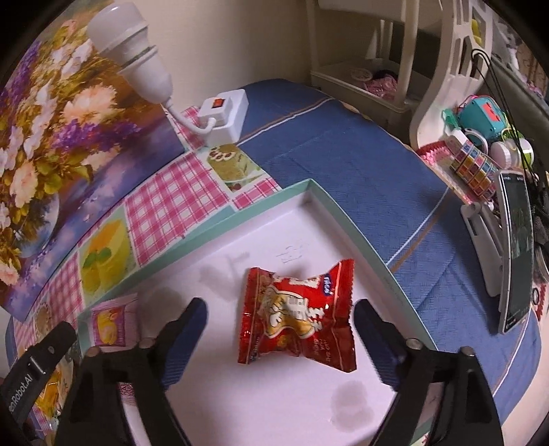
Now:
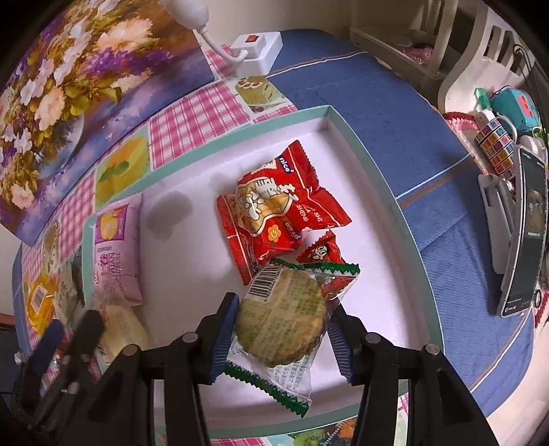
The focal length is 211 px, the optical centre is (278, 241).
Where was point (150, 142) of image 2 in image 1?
[129, 227]
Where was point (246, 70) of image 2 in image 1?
[216, 139]
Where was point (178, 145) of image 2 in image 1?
[159, 232]
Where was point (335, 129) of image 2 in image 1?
[318, 203]
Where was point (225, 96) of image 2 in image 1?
[199, 172]
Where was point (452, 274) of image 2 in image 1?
[450, 316]
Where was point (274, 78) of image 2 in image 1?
[245, 145]
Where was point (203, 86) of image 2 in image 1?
[174, 160]
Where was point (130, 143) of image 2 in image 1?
[109, 226]
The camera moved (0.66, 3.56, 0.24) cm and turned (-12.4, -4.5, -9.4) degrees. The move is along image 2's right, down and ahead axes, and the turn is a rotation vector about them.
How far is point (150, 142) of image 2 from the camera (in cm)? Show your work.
In image 1: (129, 227)
Lens distortion: too large to triangulate
Estimated depth ≈ 21.4 cm
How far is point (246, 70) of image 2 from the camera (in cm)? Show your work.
In image 1: (216, 139)
Lens distortion: too large to triangulate
Estimated depth ≈ 21.0 cm
